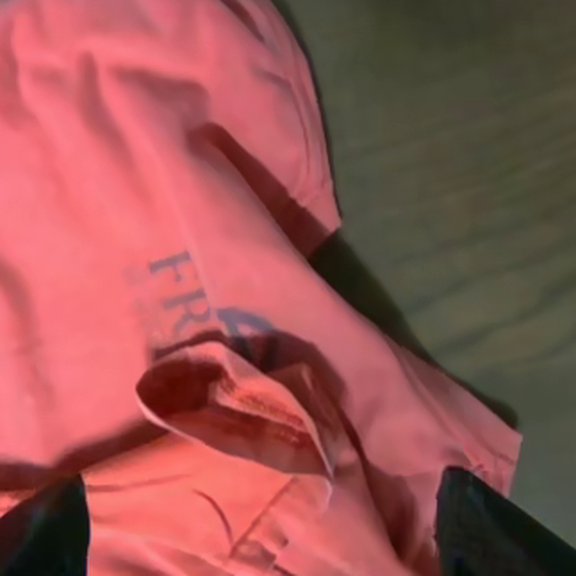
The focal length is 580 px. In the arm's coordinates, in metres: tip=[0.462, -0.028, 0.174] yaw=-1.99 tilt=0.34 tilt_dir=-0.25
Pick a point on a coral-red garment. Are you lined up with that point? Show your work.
Coral-red garment: at (16, 214)
Where the gripper would land: (283, 342)
Error right in the picture ≈ -0.130 m
Error up in the picture ≈ 0.059 m
Picture right, in the arm's axes = (cos(yaw), sin(yaw)) = (cos(-1.99), sin(-1.99)) = (-0.407, -0.913)
Picture up, in the arm's axes = (-sin(yaw), cos(yaw)) = (0.913, -0.407)
Move = error right × picture right + error up × picture up = -0.130 × (-0.407, -0.913) + 0.059 × (0.913, -0.407) = (0.107, 0.095) m
Goal = tip + move = (0.462, -0.028) + (0.107, 0.095) = (0.569, 0.067) m
Length of the move = √(0.107² + 0.095²) = 0.143 m
Lined up (within 0.02 m)? 0.143 ≥ 0.02, so no
